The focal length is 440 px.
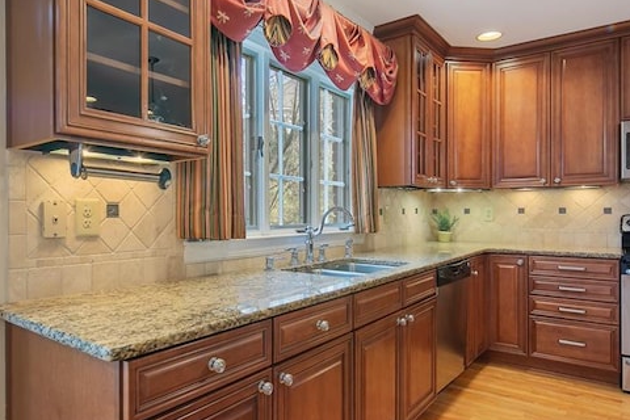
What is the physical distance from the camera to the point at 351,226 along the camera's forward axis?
2967mm

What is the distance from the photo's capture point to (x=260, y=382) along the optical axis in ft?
4.26

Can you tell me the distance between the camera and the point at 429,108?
11.3 feet

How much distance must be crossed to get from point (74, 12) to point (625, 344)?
357 centimetres

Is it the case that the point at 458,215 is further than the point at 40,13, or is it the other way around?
the point at 458,215

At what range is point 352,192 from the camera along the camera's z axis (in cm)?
294

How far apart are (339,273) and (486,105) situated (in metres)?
2.29

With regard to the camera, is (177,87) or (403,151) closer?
(177,87)

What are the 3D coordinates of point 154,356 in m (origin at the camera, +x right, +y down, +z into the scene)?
(-0.37, 0.34, 0.98)

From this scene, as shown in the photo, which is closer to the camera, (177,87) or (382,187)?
(177,87)

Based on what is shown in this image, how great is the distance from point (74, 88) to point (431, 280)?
2028mm

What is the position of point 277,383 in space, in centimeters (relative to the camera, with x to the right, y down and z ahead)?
(-12, 55, 137)

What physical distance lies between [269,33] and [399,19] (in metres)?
1.39

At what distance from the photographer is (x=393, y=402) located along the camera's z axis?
2.06 meters

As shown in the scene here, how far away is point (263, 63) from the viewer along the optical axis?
2388 mm

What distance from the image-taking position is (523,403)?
9.21ft

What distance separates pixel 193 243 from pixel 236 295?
1.54ft

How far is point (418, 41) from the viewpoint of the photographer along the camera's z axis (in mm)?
3216

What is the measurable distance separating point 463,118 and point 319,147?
1.52 m

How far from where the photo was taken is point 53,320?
1.10 meters

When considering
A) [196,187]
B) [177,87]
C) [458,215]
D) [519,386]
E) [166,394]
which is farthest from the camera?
[458,215]

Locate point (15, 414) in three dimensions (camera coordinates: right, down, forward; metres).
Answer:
(-0.90, 0.61, 1.24)

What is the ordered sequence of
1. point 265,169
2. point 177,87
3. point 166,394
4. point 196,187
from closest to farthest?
1. point 166,394
2. point 177,87
3. point 196,187
4. point 265,169
